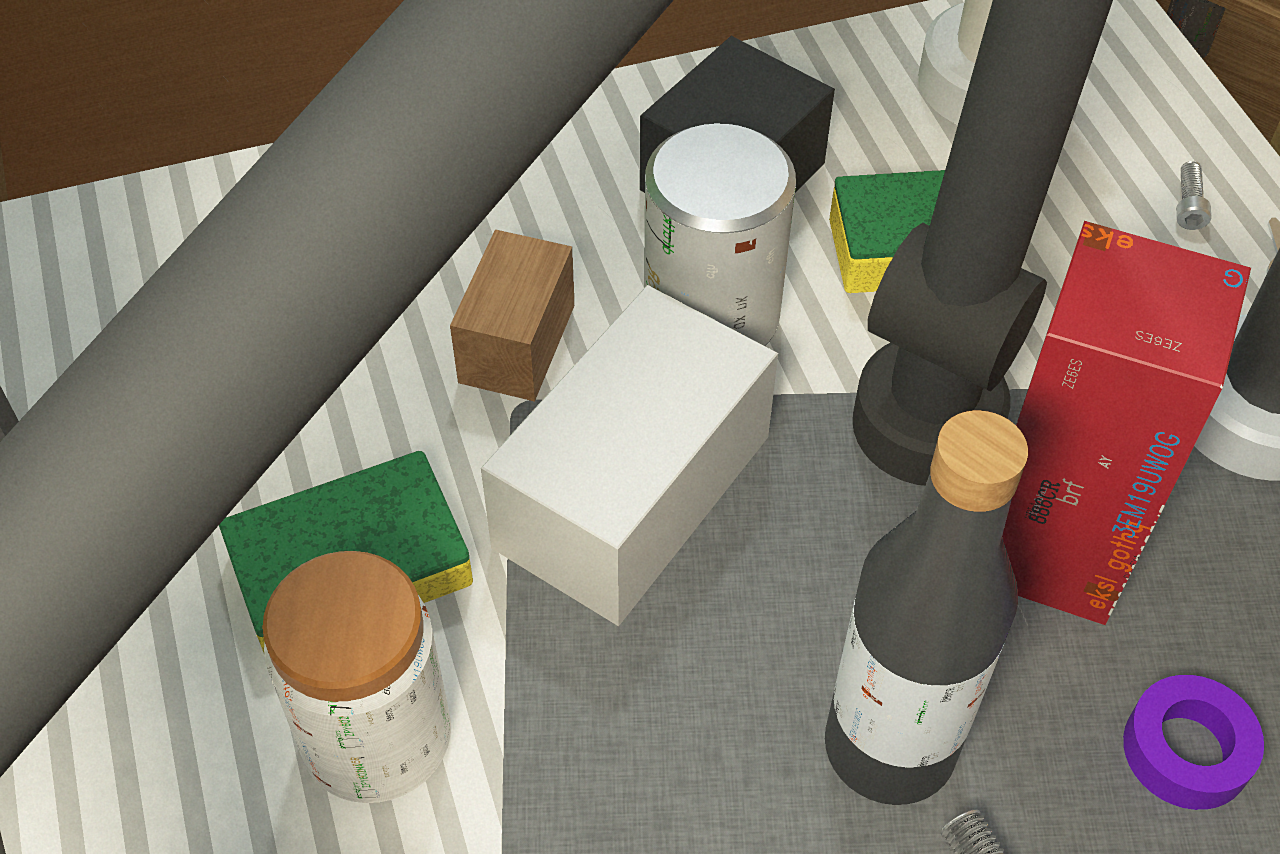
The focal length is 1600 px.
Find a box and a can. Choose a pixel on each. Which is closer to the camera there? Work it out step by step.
Box: pixel (1116, 411), depth ≈ 64.0 cm
Can: pixel (720, 225), depth ≈ 76.1 cm
Depths: 64.0 < 76.1
Closer: box
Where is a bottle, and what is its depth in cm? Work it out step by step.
Location: (929, 620)
Opposite edges: (860, 578), (1006, 635)
Apparent size = √((1006 − 860)² + (635 − 578)²) = 157 px
Actual size ≈ 5.8 cm
Depth = focal length × actual size / apparent size = 1600 × 5.8 / 157 = 59.1 cm
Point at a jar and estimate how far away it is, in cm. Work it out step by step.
Location: (357, 675)
Opposite edges: (277, 693), (438, 660)
Apparent size = √((438 − 277)² + (693 − 660)²) = 164 px
Actual size ≈ 6.5 cm
Depth = focal length × actual size / apparent size = 1600 × 6.5 / 164 = 63.4 cm
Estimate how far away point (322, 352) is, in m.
0.327
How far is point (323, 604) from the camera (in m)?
0.634
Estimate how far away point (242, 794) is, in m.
0.706
